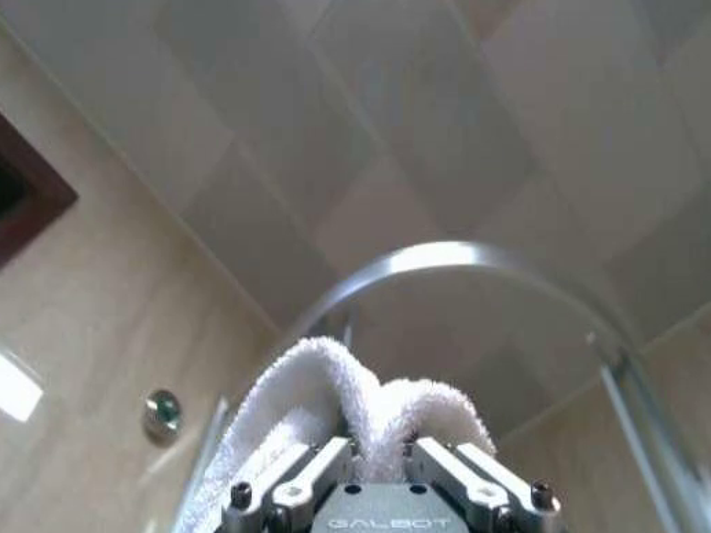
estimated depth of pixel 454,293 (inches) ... 51.5
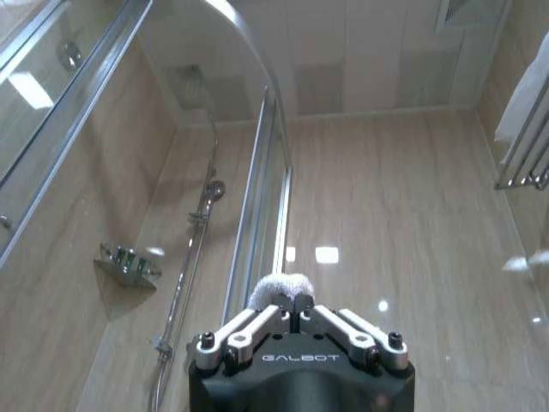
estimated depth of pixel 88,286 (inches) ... 51.1
